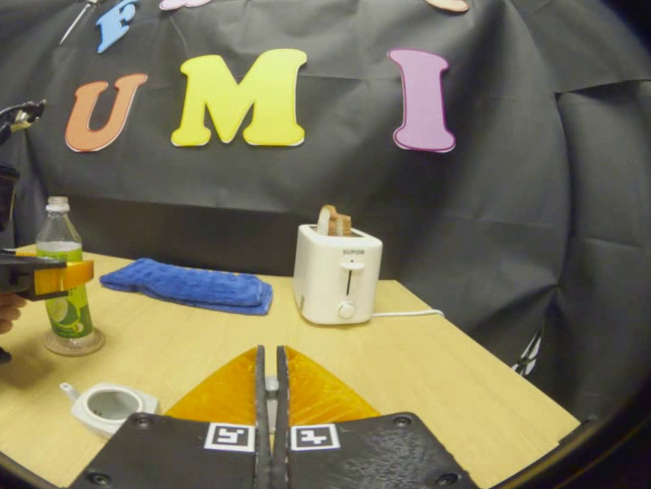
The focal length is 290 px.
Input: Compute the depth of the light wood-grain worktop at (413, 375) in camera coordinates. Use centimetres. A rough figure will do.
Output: Around 32 centimetres
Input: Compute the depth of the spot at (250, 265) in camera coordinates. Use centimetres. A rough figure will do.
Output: Around 67 centimetres
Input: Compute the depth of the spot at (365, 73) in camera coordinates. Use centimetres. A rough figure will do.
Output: Around 58 centimetres
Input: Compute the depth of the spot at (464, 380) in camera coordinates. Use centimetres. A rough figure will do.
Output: Around 30 centimetres
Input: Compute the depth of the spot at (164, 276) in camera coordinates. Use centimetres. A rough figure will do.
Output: Around 53 centimetres
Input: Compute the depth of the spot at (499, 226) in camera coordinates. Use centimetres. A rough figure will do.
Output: Around 60 centimetres
